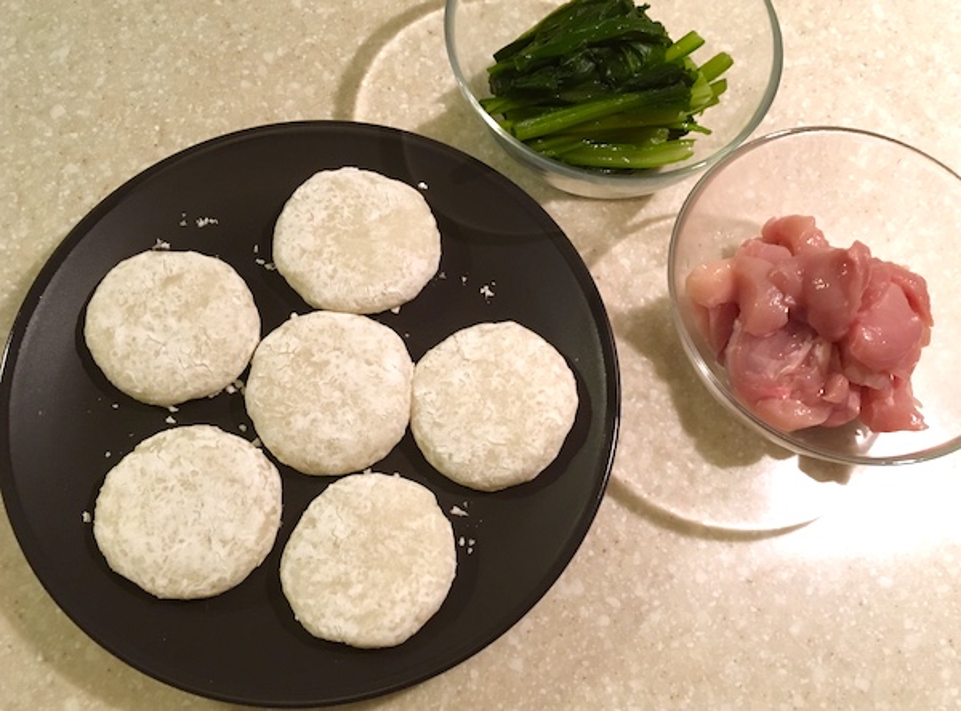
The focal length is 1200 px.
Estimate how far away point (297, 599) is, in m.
0.45
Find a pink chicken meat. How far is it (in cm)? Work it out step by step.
Position in the image: (816, 330)
Edge pixels: (700, 266), (924, 426)
Span in the image = sqrt((924 - 700)^2 + (426 - 266)^2) = 275 px
Physical span ≈ 10.6 cm
Depth = focal length * physical span / span in the image = 1200 * 10.6 / 275 = 46.3 cm
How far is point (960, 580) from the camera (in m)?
0.50
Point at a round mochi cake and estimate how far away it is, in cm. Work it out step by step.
Position in the image: (188, 513)
Edge pixels: (100, 548), (279, 476)
Span in the image = sqrt((279 - 100)^2 + (548 - 476)^2) = 193 px
Physical span ≈ 7.2 cm
Depth = focal length * physical span / span in the image = 1200 * 7.2 / 193 = 44.8 cm
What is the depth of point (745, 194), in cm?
51.8
